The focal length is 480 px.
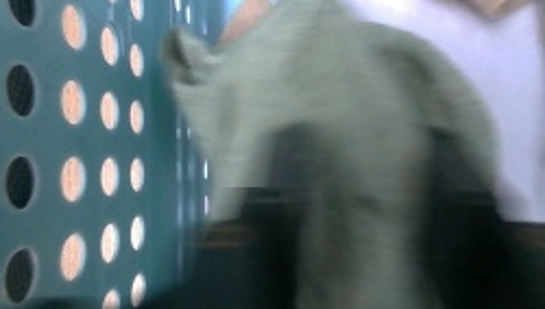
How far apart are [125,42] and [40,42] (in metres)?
0.034

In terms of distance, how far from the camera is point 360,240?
9.0cm

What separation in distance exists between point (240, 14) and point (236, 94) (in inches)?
2.11

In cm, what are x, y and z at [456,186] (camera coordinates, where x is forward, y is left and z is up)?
(7.5, -3.0, -0.5)

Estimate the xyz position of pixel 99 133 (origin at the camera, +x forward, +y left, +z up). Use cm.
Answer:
(10.7, 3.8, 0.5)

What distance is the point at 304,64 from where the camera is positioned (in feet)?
0.310

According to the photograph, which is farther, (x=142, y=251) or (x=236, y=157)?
(x=142, y=251)

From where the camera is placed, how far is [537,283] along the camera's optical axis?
5.9 cm

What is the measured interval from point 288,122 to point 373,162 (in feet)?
0.061

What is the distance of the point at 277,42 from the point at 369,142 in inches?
1.07

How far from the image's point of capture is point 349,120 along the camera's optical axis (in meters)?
0.092

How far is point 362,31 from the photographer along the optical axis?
9.2cm

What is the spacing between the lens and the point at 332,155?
93 millimetres

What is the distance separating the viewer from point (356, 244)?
0.297ft

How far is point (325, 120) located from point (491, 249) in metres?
0.039

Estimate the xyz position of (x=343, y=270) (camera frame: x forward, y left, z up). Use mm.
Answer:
(90, -14, -22)

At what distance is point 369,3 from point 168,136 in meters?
0.068

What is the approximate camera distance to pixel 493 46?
122mm

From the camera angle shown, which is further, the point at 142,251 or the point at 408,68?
the point at 142,251

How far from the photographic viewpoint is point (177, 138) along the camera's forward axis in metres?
0.144

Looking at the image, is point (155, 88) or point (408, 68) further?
point (155, 88)
